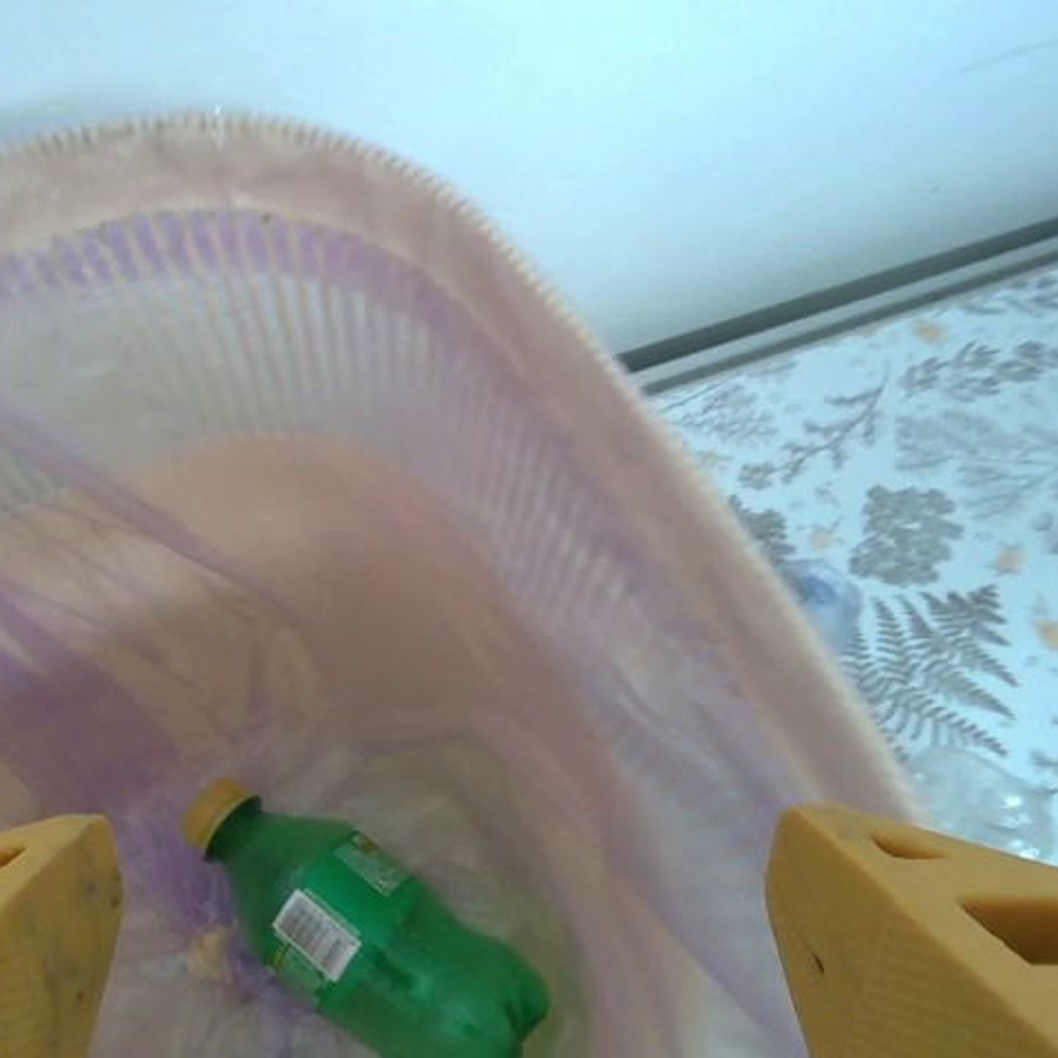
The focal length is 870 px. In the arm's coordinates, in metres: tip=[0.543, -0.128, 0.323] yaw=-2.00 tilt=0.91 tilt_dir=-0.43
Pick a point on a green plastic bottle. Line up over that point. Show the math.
Green plastic bottle: pixel (392, 950)
Where the gripper would land: (450, 938)
Offset right in the picture ≈ -0.021 m
Offset up in the picture ≈ -0.004 m
Picture right, in the arm's axes = (cos(yaw), sin(yaw)) = (cos(-2.00), sin(-2.00)) = (-0.416, -0.909)
Picture up, in the arm's axes = (-sin(yaw), cos(yaw)) = (0.909, -0.416)
Move = offset right * picture right + offset up * picture up = -0.021 * (-0.416, -0.909) + (-0.004) * (0.909, -0.416) = (0.005, 0.021) m
Goal = tip + move = (0.543, -0.128) + (0.005, 0.021) = (0.548, -0.107) m
Distance to move = sqrt(0.005^2 + 0.021^2) = 0.022 m
Lined up already (within 0.02 m)? 0.022 >= 0.02, so no
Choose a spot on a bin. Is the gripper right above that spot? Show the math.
Bin: pixel (480, 398)
Where the gripper would land: (450, 938)
Offset right in the picture ≈ 0.010 m
Offset up in the picture ≈ 0.095 m
Picture right, in the arm's axes = (cos(yaw), sin(yaw)) = (cos(-2.00), sin(-2.00)) = (-0.416, -0.909)
Picture up, in the arm's axes = (-sin(yaw), cos(yaw)) = (0.909, -0.416)
Move = offset right * picture right + offset up * picture up = 0.010 * (-0.416, -0.909) + 0.095 * (0.909, -0.416) = (0.082, -0.049) m
Goal = tip + move = (0.543, -0.128) + (0.082, -0.049) = (0.625, -0.177) m
Distance to move = sqrt(0.082^2 + (-0.049)^2) = 0.096 m
Lined up (within 0.02 m)? 0.096 >= 0.02, so no
